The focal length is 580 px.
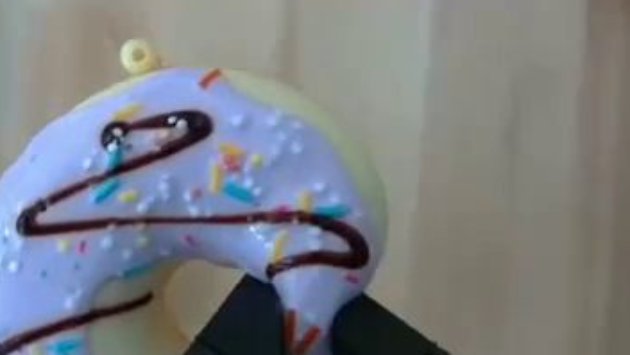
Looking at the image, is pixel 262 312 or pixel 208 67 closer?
pixel 262 312

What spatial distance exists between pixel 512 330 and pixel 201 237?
14.0cm

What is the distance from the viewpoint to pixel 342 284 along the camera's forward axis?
0.297 ft

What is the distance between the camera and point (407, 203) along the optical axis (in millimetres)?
200

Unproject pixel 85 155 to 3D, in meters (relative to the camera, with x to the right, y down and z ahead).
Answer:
(-0.039, -0.004, 0.095)

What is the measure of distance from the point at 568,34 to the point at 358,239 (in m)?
0.14

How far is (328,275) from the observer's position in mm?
90

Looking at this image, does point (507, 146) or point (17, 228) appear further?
point (507, 146)

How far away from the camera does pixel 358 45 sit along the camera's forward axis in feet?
0.66

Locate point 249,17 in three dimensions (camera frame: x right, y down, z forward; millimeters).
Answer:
(-23, -56, 203)

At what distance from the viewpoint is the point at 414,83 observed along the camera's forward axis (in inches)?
7.92

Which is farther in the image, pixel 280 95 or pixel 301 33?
pixel 301 33

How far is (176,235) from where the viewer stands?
9.4 cm

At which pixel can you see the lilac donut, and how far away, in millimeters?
(185,233), 94 millimeters

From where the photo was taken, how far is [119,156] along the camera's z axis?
9.4 centimetres

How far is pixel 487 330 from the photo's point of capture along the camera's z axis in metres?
0.20

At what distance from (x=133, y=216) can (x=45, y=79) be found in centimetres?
13.5
